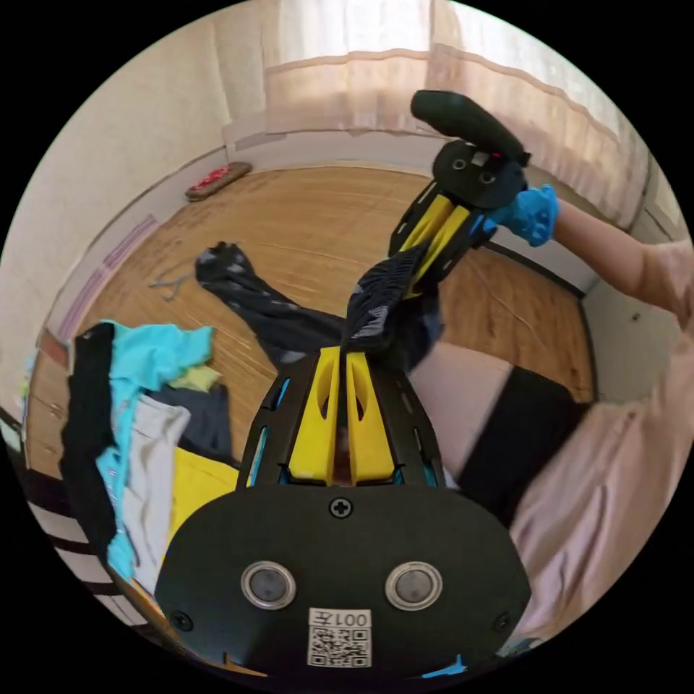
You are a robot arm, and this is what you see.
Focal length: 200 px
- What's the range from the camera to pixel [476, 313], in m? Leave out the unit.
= 1.010
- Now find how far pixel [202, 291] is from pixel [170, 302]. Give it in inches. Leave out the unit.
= 5.6
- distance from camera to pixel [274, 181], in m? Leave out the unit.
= 0.928
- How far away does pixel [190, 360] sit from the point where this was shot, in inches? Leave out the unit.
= 13.5
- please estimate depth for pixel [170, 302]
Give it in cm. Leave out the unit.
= 49.1
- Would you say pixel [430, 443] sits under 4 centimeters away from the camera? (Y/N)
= N
